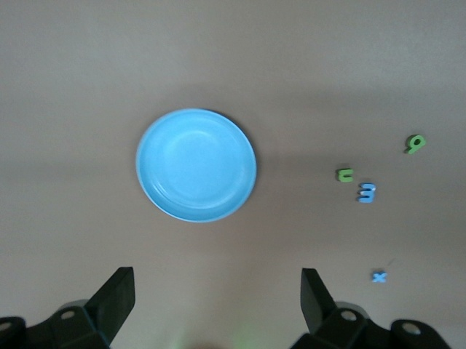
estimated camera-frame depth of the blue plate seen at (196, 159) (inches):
19
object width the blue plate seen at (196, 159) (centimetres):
20
